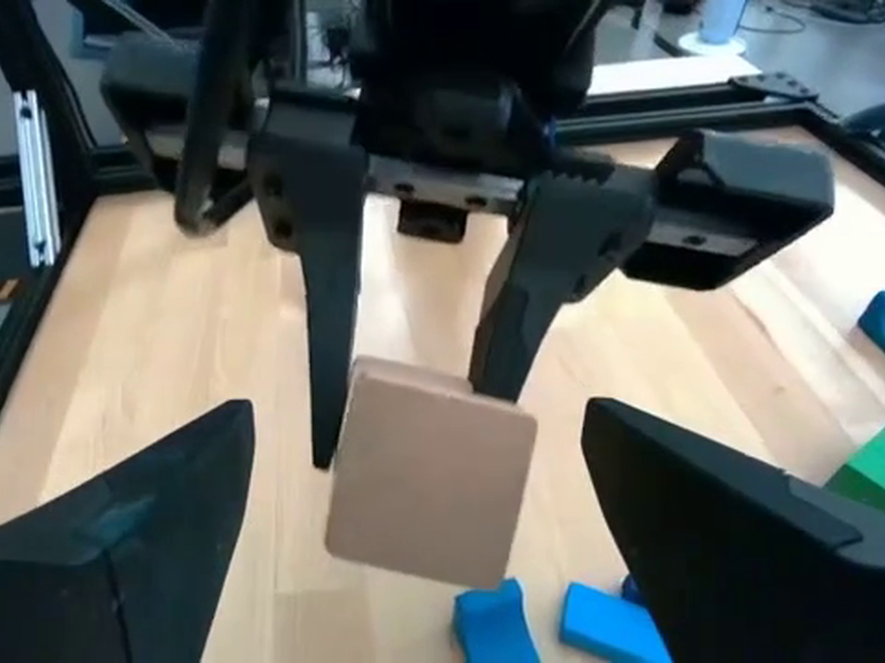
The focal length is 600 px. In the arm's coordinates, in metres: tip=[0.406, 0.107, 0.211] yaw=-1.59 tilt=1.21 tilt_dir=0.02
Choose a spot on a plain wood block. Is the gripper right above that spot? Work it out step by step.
Plain wood block: pixel (437, 441)
Where the gripper would land: (416, 429)
Gap right in the image ≈ 0.002 m
Gap up in the image ≈ -0.010 m
Image right, in the arm's axes = (cos(yaw), sin(yaw)) = (cos(-1.59), sin(-1.59)) = (-0.019, -1.000)
Image up, in the arm's axes = (-sin(yaw), cos(yaw)) = (1.000, -0.019)
Move = gap right * image right + gap up * image up = 0.002 * (-0.019, -1.000) + (-0.010) * (1.000, -0.019) = (-0.010, -0.002) m
Goal = tip + move = (0.406, 0.107) + (-0.010, -0.002) = (0.396, 0.105) m
Length of the move = sqrt((-0.010)^2 + (-0.002)^2) = 0.010 m
Lined up (within 0.02 m)? 0.010 < 0.02, so yes
